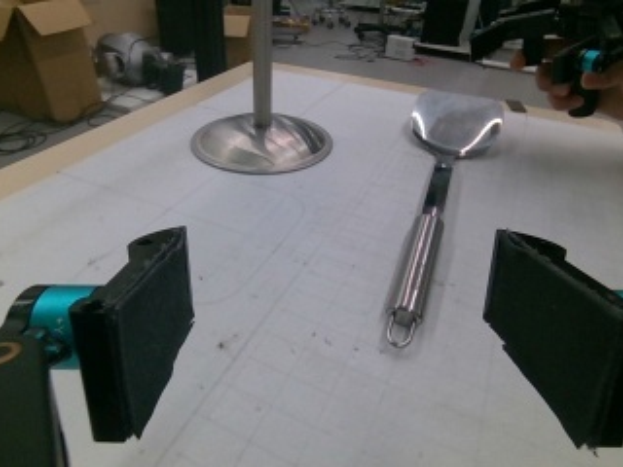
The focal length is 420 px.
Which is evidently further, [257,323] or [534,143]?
[534,143]

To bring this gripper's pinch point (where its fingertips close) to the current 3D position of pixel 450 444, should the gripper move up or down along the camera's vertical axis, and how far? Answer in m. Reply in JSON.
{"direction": "down", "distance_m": 0.090}

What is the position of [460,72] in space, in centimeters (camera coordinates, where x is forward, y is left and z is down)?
(296.2, -103.2, -111.8)

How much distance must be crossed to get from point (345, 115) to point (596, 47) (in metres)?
0.266

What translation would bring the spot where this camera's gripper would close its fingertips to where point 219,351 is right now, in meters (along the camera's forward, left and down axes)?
(0.116, 0.057, 0.057)

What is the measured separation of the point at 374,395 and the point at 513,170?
314mm

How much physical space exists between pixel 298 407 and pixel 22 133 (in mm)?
2184

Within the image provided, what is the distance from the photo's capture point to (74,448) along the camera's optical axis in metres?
0.182

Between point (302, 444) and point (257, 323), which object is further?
point (257, 323)

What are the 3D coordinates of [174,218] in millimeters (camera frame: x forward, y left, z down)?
(330, 108, -12)

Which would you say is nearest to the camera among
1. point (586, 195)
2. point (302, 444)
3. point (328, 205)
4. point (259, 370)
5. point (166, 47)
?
point (302, 444)

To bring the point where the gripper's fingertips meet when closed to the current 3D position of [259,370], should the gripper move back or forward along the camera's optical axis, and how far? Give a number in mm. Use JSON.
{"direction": "forward", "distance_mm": 108}

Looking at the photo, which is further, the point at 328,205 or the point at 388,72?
the point at 388,72

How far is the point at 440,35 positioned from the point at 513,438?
352.1cm

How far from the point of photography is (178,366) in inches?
8.64

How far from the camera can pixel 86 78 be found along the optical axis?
1996 millimetres

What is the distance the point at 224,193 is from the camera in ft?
1.198

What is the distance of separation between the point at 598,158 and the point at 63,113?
2.157 meters

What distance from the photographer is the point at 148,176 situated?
0.383m

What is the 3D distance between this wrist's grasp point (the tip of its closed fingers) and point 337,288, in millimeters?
165

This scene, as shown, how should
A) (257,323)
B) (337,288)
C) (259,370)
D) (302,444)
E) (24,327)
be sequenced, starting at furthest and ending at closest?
(337,288), (257,323), (259,370), (302,444), (24,327)

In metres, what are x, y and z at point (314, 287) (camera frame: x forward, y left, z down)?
(0.277, -0.002, 0.035)

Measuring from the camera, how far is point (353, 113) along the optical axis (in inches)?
21.23

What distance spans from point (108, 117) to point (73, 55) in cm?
30.2

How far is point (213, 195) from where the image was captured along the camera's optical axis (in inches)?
14.18

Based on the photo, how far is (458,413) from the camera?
0.208 meters

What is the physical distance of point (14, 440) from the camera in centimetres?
4.4
